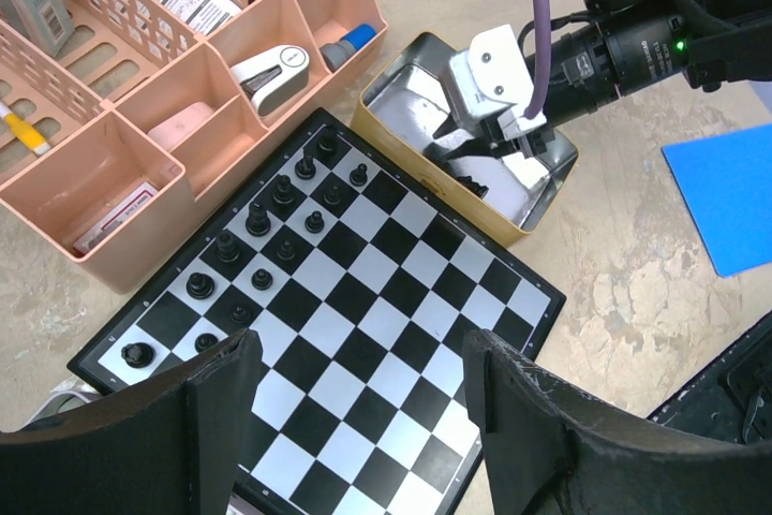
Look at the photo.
Question: Determine the axial distance between the fingertips and the board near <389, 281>. Measure in inches.
Answer: 6.4 inches or so.

Question: Let me know the depth of the organizer near <133, 69>. Measure in inches.
Answer: It's roughly 15.3 inches from the lens.

Question: How far forward of the tool tip is the metal tray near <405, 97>, along the tool axis in inches?
Answer: 13.5 inches.

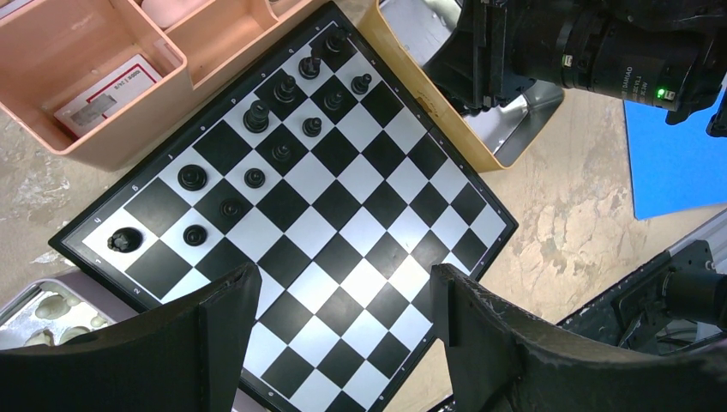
Question: Determine the axial distance between the fingertips and the board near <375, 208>. Measure in inches.
Answer: 5.4 inches or so.

Question: Let me know the depth of the organizer near <69, 39>. Measure in inches.
Answer: It's roughly 8.5 inches from the lens.

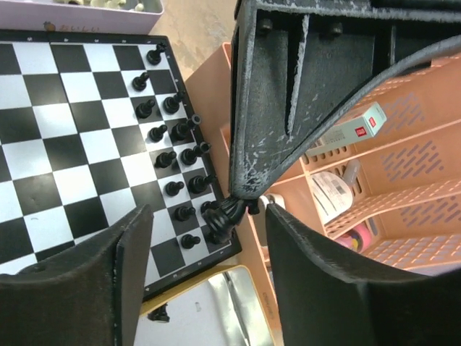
Question: Determine the axial distance between the fingertips and the board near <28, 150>. Measure in inches.
Answer: 4.2 inches or so.

Question: Let me know the depth of the black pawn near <189, 240>. Measure in inches.
Answer: It's roughly 12.8 inches from the lens.

